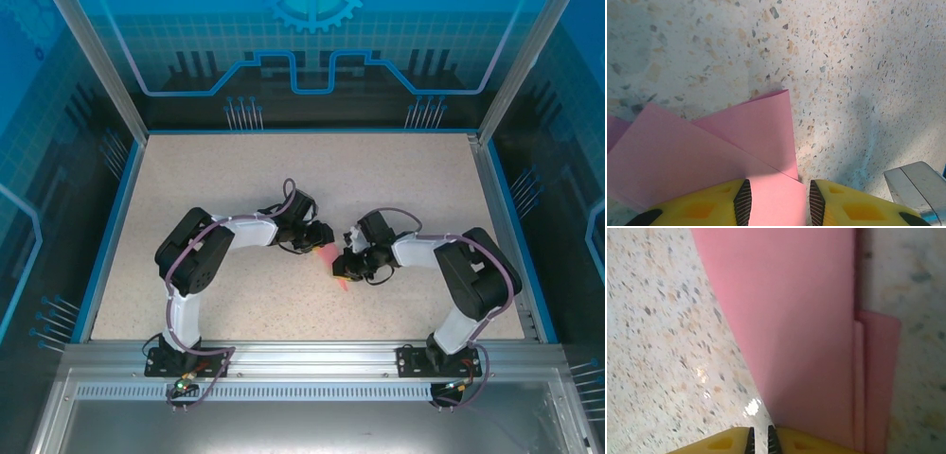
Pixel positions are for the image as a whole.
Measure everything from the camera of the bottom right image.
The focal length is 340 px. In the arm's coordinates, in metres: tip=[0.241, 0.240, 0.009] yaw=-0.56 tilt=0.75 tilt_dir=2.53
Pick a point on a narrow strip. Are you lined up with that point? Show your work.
Narrow strip: at (878, 366)
Going straight down, the gripper lands at: (775, 434)
Offset right in the image ≈ 0.026 m
Offset up in the image ≈ 0.035 m
Image right, in the arm's axes = (cos(yaw), sin(yaw)) = (cos(-0.56), sin(-0.56)) = (0.847, -0.531)
Image up, in the arm's axes = (-sin(yaw), cos(yaw)) = (0.531, 0.847)
Move = offset right * image right + offset up * image up = 0.026 * (0.847, -0.531) + 0.035 * (0.531, 0.847) = (0.041, 0.016) m
Goal = tip + move = (0.241, 0.240) + (0.041, 0.016) = (0.282, 0.256) m
Distance to move = sqrt(0.041^2 + 0.016^2) = 0.044 m
Lined up (within 0.02 m)? 0.044 >= 0.02, so no
